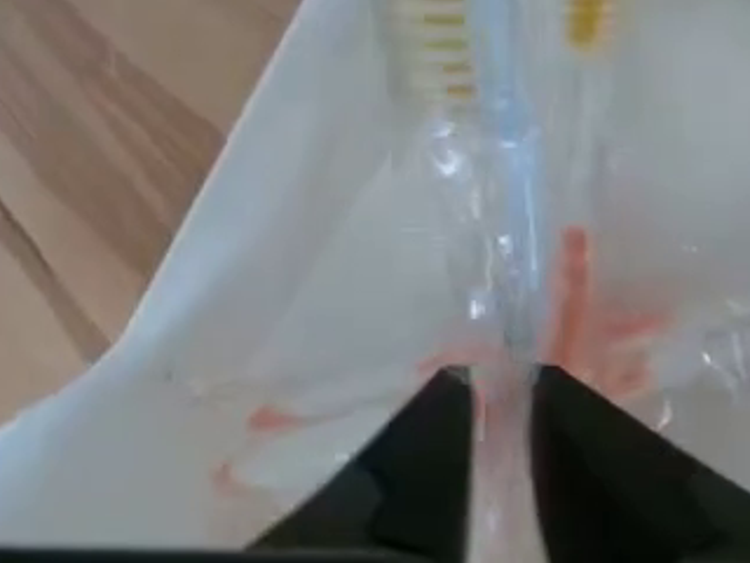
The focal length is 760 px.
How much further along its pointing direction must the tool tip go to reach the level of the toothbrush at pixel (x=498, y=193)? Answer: 7.5 centimeters
